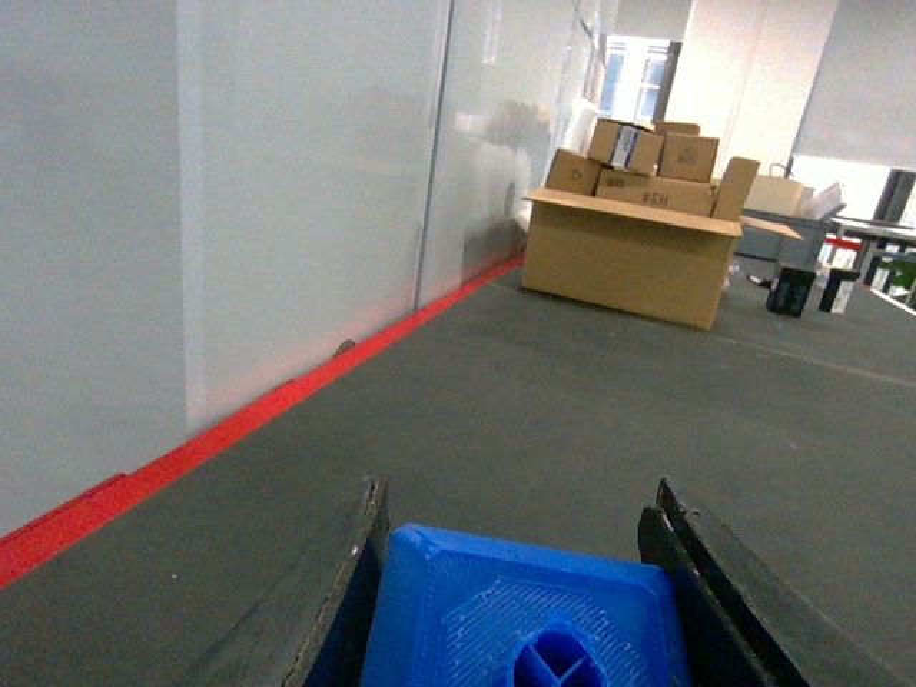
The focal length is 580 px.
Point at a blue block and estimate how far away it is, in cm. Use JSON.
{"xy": [478, 611], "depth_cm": 7.0}
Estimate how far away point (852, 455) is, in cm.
80.1
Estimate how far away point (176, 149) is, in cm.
54.0
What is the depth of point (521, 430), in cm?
73.5
